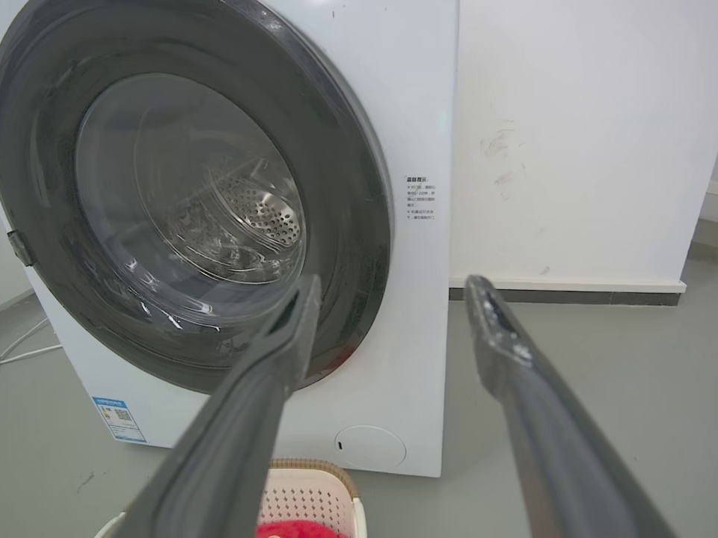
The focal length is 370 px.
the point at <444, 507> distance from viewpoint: 596 millimetres
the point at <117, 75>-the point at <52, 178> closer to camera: the point at <117, 75>
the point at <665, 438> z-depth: 652 millimetres
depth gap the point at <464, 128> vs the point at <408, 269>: 499 millimetres
